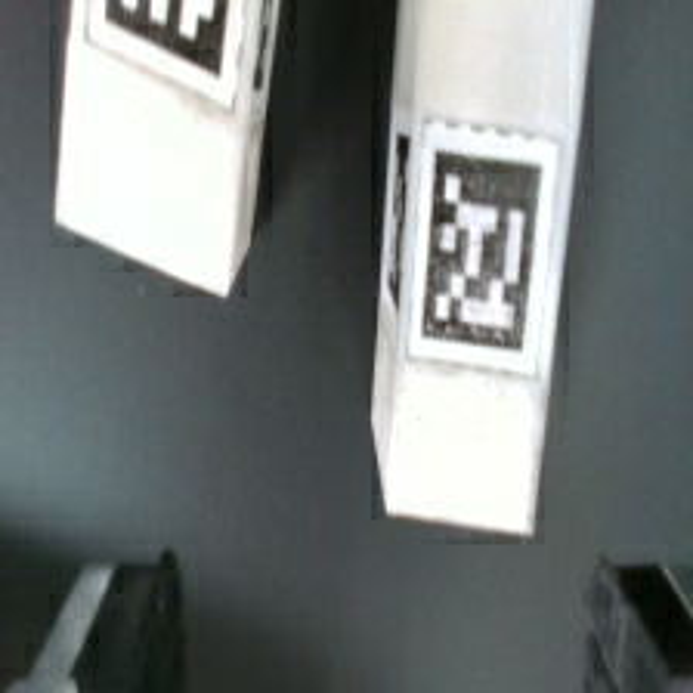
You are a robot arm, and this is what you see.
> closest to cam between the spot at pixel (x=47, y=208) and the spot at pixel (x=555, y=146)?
the spot at pixel (x=555, y=146)
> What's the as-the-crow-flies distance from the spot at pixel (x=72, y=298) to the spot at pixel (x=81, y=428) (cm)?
around 1.9 cm
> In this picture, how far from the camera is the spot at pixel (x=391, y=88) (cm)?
around 11.5 cm
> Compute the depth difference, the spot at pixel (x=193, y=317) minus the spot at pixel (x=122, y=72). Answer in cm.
around 3.6 cm
